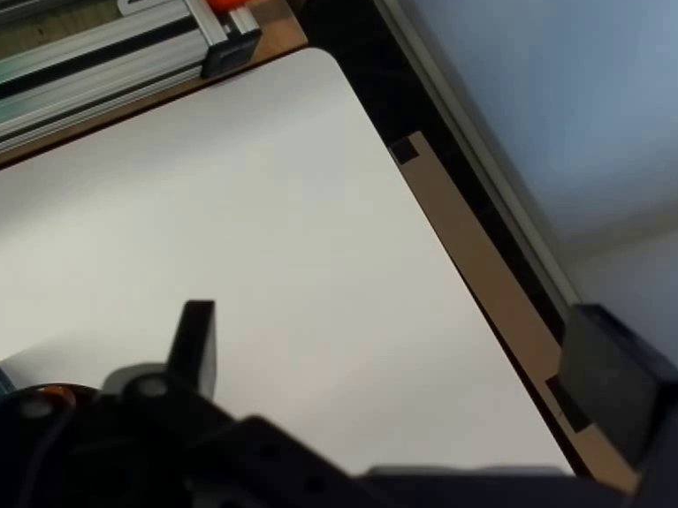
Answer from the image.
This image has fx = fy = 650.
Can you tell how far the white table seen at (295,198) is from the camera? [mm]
429 millimetres
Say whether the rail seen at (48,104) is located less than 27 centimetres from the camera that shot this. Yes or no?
no
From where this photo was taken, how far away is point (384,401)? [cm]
41.9 centimetres
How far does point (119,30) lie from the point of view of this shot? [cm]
37.1 centimetres
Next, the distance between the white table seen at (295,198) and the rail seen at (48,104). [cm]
16.3 centimetres
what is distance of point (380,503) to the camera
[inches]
3.1 inches
